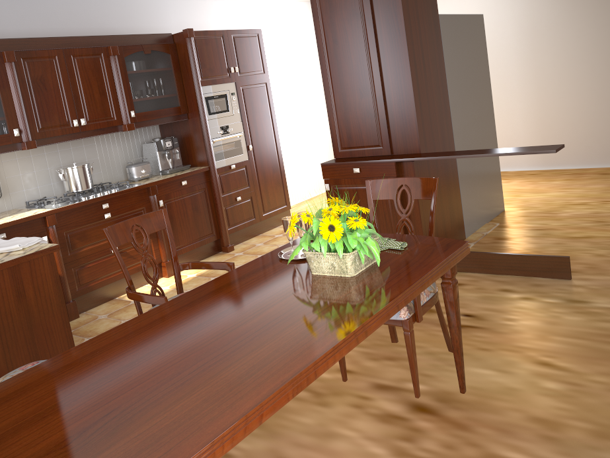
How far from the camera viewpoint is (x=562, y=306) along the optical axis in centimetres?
322

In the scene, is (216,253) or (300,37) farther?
(300,37)

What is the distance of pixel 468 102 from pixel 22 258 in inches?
137

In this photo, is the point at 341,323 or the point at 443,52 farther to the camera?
the point at 443,52

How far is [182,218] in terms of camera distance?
5089 mm

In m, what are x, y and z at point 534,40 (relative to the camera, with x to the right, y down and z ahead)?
(2.61, -2.14, 6.47)

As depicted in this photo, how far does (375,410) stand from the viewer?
2556 millimetres

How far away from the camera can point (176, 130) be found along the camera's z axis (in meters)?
5.42

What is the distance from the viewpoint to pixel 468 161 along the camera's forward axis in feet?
15.4

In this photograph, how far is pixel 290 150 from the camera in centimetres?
711

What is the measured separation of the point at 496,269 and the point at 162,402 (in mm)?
2950

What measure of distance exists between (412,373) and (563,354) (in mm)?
971

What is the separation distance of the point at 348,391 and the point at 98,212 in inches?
102

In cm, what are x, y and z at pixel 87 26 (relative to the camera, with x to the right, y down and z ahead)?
(-188, -175, 492)

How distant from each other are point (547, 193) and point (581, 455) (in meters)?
4.03

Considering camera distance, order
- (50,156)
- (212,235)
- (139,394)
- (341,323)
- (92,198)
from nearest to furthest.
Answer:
(139,394) → (341,323) → (92,198) → (50,156) → (212,235)

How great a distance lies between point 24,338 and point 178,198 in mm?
2408

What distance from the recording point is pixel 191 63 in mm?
5033

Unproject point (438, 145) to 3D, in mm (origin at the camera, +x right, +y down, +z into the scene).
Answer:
(981, -609, 4256)

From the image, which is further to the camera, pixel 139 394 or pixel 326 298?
pixel 326 298

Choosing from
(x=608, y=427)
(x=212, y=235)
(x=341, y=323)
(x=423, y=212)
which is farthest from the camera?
(x=212, y=235)

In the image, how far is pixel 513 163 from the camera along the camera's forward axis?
7044mm

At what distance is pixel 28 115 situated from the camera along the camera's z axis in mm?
4107
